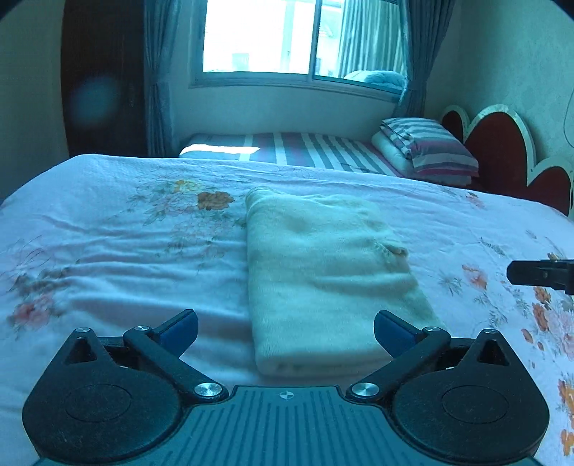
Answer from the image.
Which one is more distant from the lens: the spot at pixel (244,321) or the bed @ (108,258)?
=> I'd go with the bed @ (108,258).
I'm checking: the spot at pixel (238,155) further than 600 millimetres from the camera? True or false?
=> true
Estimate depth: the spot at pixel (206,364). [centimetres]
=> Estimated at 20.9 centimetres.
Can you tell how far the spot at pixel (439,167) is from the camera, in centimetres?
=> 131.4 centimetres or so.
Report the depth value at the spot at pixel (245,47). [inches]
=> Close to 61.6 inches.
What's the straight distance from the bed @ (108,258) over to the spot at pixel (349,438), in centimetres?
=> roughly 34.3 centimetres
